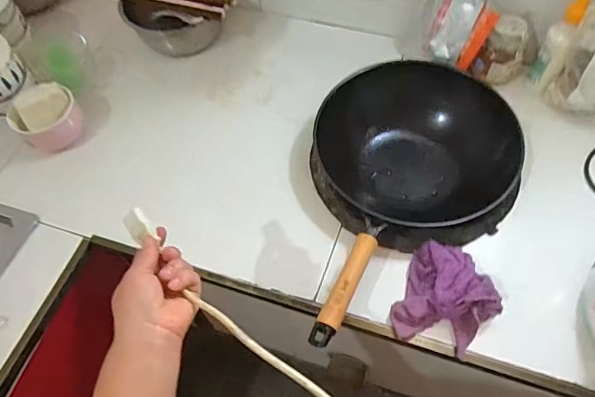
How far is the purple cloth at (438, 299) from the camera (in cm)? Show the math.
Endpoints: (447, 245), (407, 341)
Actual span ~ 14.5 cm
Span in pixels = sqrt((447 - 407)**2 + (341 - 245)**2) = 104 px
Focal length ~ 450 px
Distance = focal length * actual span / span in pixels = 450 * 14.5 / 104 = 62.7 cm
